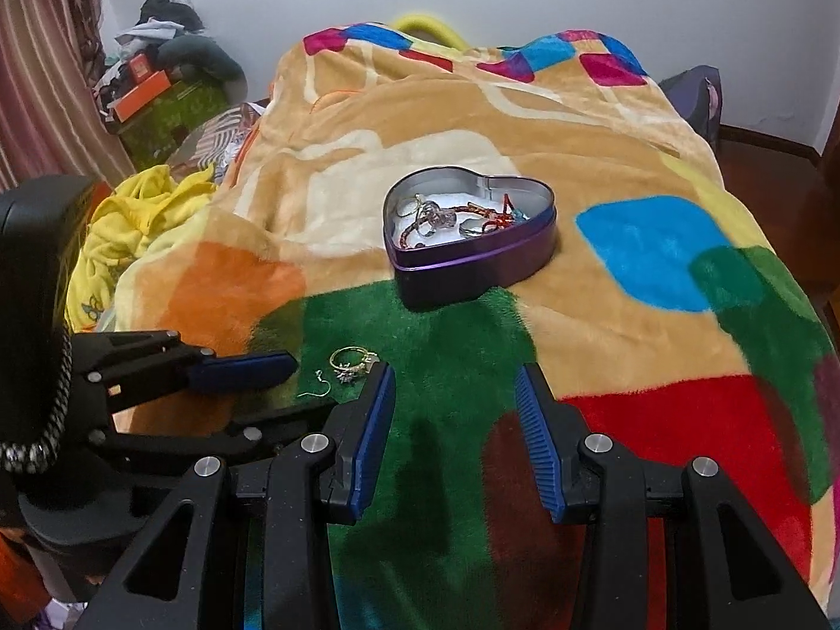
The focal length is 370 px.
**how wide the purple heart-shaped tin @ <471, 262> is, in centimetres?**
~9.1 centimetres

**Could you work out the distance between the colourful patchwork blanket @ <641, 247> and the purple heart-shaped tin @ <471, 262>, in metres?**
~0.106 metres

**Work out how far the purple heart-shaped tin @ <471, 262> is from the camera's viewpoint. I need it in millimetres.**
~175 millimetres

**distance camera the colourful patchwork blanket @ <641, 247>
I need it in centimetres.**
~19.7 centimetres

